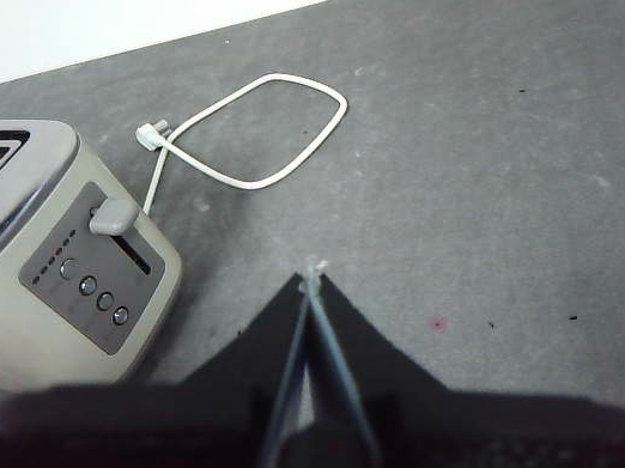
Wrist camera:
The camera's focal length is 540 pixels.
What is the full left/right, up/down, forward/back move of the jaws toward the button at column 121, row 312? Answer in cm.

14.7 centimetres to the left, 16.8 centimetres down and 22.7 centimetres forward in the hand's frame.

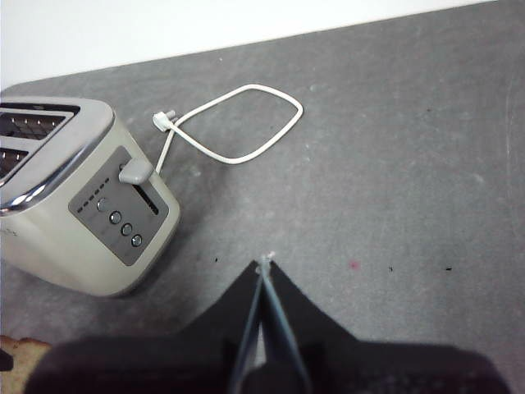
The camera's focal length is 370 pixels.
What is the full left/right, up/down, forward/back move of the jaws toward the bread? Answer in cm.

25.1 centimetres to the left, 21.6 centimetres down and 18.4 centimetres forward in the hand's frame.

